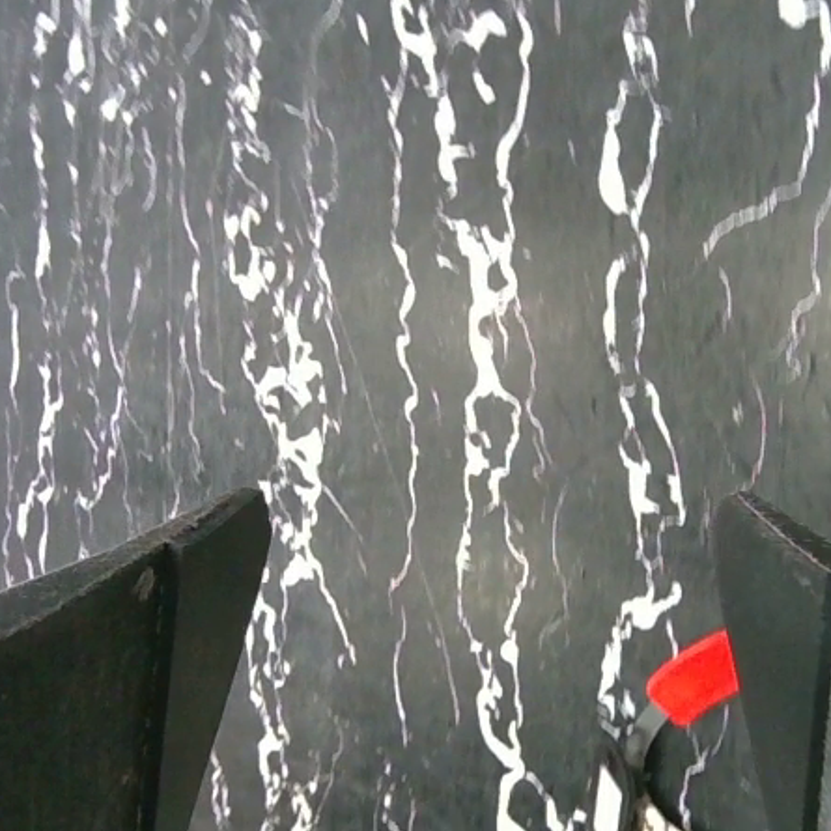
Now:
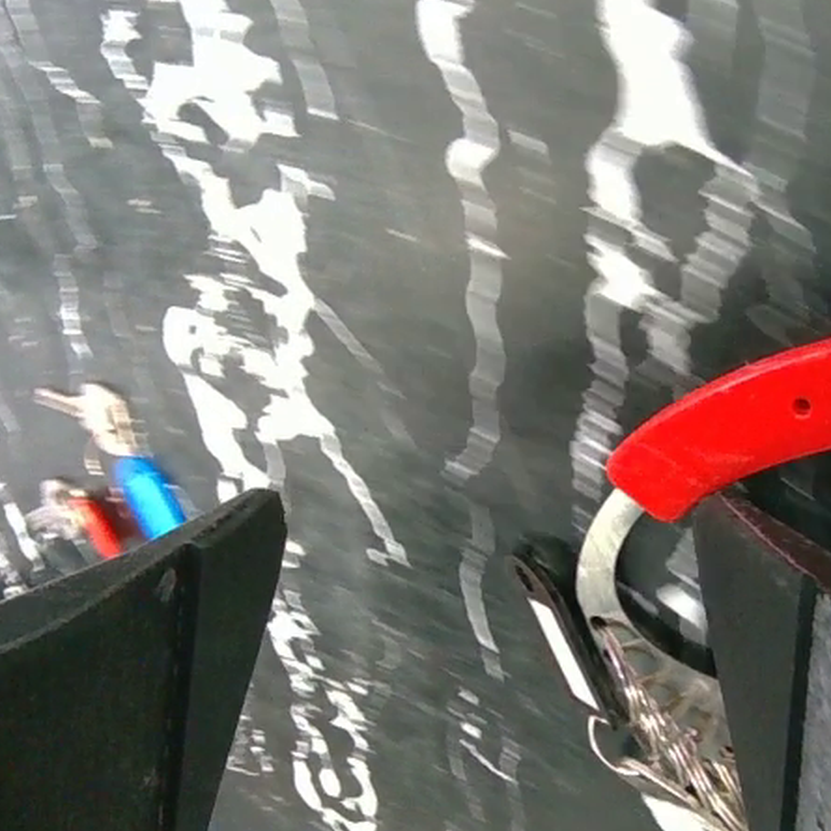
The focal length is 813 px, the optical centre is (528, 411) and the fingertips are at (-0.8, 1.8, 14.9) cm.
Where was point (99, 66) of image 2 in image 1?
[237, 370]
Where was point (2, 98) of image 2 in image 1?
[174, 389]
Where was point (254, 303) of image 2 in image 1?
[293, 495]
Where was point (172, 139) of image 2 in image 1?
[263, 406]
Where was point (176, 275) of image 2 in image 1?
[251, 483]
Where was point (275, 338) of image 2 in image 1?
[303, 515]
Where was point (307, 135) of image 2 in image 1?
[331, 401]
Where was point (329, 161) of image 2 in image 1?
[340, 413]
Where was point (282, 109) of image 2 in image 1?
[321, 388]
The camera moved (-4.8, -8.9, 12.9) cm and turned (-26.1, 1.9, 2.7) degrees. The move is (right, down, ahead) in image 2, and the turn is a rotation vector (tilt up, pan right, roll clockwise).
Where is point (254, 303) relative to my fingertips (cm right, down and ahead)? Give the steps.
Match in image 1: (293, 495)
Lens distortion: small
Corrected for the turn = (293, 495) rotated by (26.1, -1.9, -2.7) degrees = (244, 124)
Shift in y = 124 - 303 = -179 px
Pixels from centre = 124 - 411 = -287 px
Depth = (focal length · move down - pixels from centre · move ahead) / shift = (813 · (-8.9) - (-287) · 12.9) / (-179) = (-7235.7 - (-3702.3)) / (-179) = -3533.4 / (-179) = 19.7 cm
Right of the camera = (x - centre x) · depth / focal length = (254 - 528) · 19.7 / 813 = -6.6 cm
Down from the camera = (y - centre y) · depth / focal length = (303 - 411) · 19.7 / 813 = -2.6 cm
From the fingertips = (right, down, depth) - fingertips = (-6.6, -2.6, 19.7) - (-0.8, 1.8, 14.9) = (-5.8, -4.4, 4.8) cm
Would the fingertips close on that exact spot? no
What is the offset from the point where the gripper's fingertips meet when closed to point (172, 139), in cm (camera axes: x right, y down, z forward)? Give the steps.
Match in image 1: (263, 406)
Lens distortion: small
Corrected for the turn = (263, 406) rotated by (26.1, -1.9, -2.7) degrees = (191, 20)
Shift in y = 20 - 139 = -119 px
Pixels from centre = 20 - 411 = -391 px
Depth = (focal length · move down - pixels from centre · move ahead) / shift = (813 · (-8.9) - (-391) · 12.9) / (-119) = (-7235.7 - (-5043.9)) / (-119) = -2191.8 / (-119) = 18.4 cm
Right of the camera = (x - centre x) · depth / focal length = (172 - 528) · 18.4 / 813 = -8.1 cm
Down from the camera = (y - centre y) · depth / focal length = (139 - 411) · 18.4 / 813 = -6.2 cm
From the fingertips = (right, down, depth) - fingertips = (-8.1, -6.2, 18.4) - (-0.8, 1.8, 14.9) = (-7.3, -8.0, 3.5) cm
Would the fingertips close on that exact spot? no
